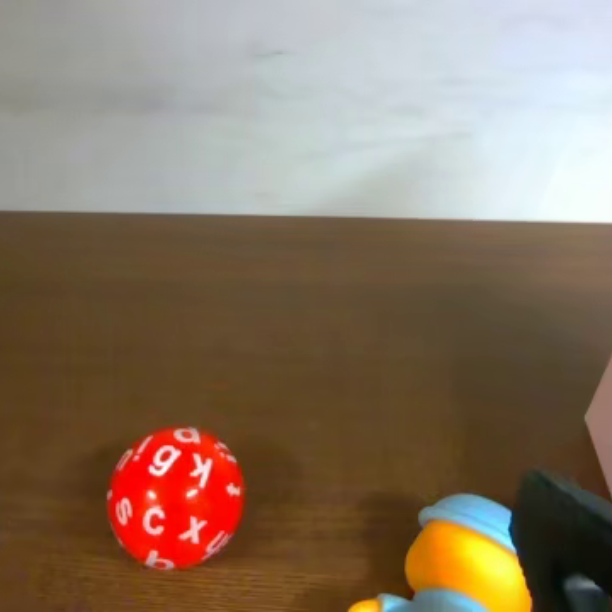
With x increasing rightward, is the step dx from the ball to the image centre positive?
Yes.
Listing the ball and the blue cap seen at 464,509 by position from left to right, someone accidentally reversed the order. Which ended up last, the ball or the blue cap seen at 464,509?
The ball.
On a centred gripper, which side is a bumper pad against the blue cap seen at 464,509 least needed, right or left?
Left.
